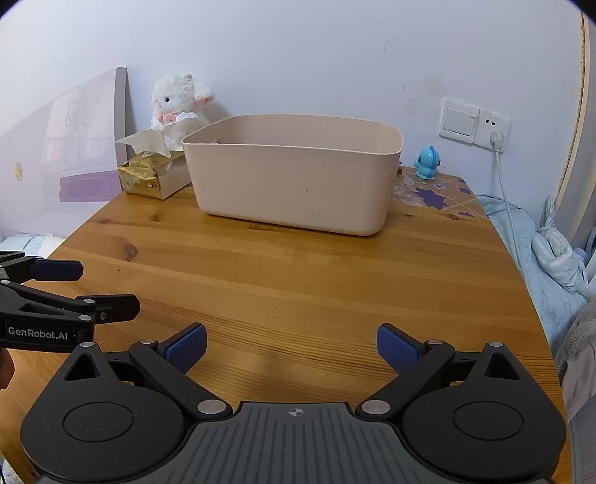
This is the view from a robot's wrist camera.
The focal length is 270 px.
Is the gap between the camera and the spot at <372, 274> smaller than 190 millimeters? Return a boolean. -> false
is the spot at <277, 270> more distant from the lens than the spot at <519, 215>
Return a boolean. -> false
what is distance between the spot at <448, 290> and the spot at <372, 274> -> 91 millimeters
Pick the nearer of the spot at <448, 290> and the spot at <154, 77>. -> the spot at <448, 290>
